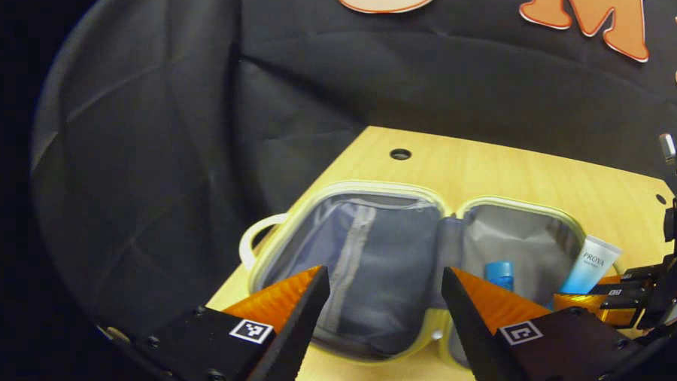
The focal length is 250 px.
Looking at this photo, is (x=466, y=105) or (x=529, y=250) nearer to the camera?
(x=529, y=250)

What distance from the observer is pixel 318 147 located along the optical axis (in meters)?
0.761

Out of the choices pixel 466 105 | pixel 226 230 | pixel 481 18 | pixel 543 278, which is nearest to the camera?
pixel 543 278

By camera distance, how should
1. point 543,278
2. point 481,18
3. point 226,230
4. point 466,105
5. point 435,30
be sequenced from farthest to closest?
point 226,230, point 466,105, point 435,30, point 481,18, point 543,278

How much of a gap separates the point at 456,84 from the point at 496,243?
40.7 centimetres

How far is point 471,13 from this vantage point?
293 mm

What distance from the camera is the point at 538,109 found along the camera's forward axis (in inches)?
15.04

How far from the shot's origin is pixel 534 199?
0.367 m

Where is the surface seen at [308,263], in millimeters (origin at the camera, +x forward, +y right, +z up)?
(310, -44, -113)

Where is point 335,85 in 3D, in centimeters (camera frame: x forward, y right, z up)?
(60.2, -1.8, 32.6)

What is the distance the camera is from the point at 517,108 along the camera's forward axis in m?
0.413

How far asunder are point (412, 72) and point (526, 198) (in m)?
0.417

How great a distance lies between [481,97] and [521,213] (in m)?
0.338

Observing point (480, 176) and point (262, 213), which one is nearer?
point (480, 176)

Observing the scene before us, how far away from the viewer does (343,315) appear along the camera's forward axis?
24.3cm

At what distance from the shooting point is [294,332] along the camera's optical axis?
8.2 cm

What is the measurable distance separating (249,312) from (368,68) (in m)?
0.598

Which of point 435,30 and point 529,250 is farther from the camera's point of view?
point 435,30

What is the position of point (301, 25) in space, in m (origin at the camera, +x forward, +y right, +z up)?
(0.481, -0.128, 0.480)

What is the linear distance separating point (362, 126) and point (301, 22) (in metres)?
0.398

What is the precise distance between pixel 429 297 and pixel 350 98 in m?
0.588

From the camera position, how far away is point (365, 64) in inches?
20.13

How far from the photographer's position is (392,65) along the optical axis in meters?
0.483
